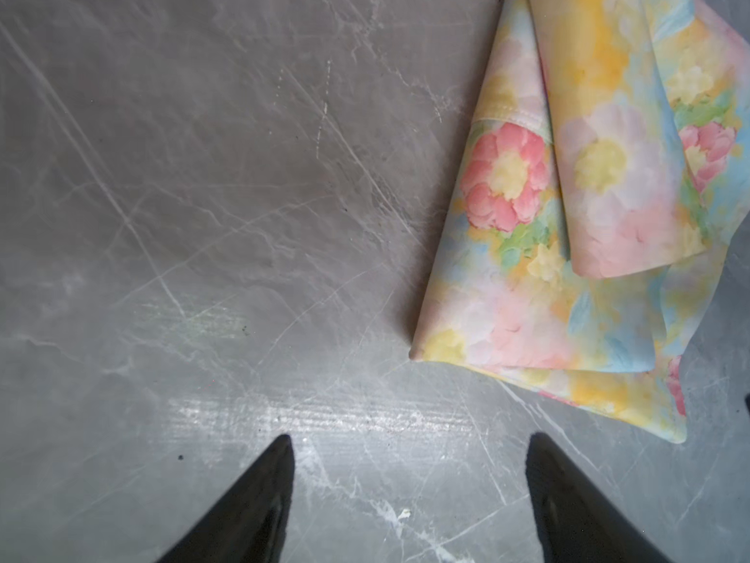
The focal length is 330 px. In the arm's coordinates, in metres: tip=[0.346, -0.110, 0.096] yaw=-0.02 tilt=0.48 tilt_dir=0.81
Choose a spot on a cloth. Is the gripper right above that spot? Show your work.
Cloth: pixel (634, 123)
Spot straight below the gripper: (364, 352)
Error right in the picture ~ 0.111 m
Error up in the picture ~ 0.102 m
Picture right, in the arm's axes = (cos(yaw), sin(yaw)) = (cos(-0.02), sin(-0.02)) = (1.000, -0.020)
Picture up, in the arm's axes = (-sin(yaw), cos(yaw)) = (0.020, 1.000)
Move = error right * picture right + error up * picture up = 0.111 * (1.000, -0.020) + 0.102 * (0.020, 1.000) = (0.113, 0.100) m
Target = tip + move = (0.346, -0.110) + (0.113, 0.100) = (0.459, -0.010) m
Length of the move = sqrt(0.113**2 + 0.100**2) = 0.151 m
Lined up (within 0.02 m)? 0.151 >= 0.02, so no
